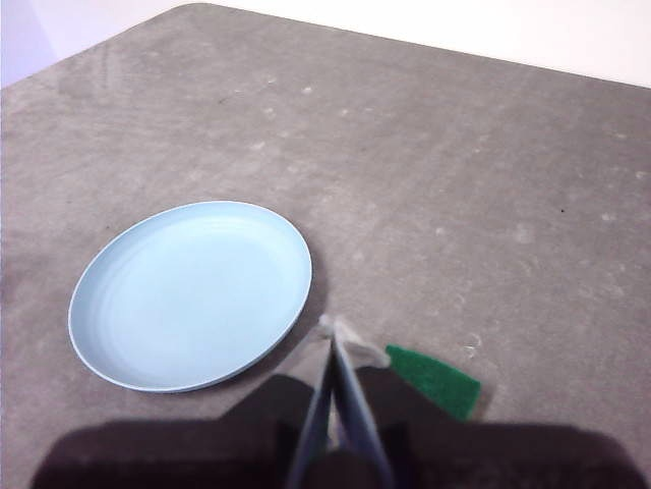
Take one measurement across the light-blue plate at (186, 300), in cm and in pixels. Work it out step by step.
Actual size ≈ 19.5 cm
Edges: (71, 336), (309, 257)
Size in pixels = √((309 − 71)² + (336 − 257)²) = 251 px
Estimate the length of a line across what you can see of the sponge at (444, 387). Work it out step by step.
Actual size ≈ 6.1 cm
Edges: (390, 358), (474, 403)
Size in pixels = √((474 − 390)² + (403 − 358)²) = 95 px
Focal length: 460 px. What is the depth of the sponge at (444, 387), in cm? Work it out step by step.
Distance = focal length × actual size ÷ size in pixels = 460 × 6.1 ÷ 95 = 29.5 cm
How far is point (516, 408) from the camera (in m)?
0.321
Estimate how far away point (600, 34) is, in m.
0.584
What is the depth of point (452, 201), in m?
0.470
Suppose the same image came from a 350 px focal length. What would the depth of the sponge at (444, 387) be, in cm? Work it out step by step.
Distance = focal length × actual size ÷ size in pixels = 350 × 6.1 ÷ 95 = 22.5 cm
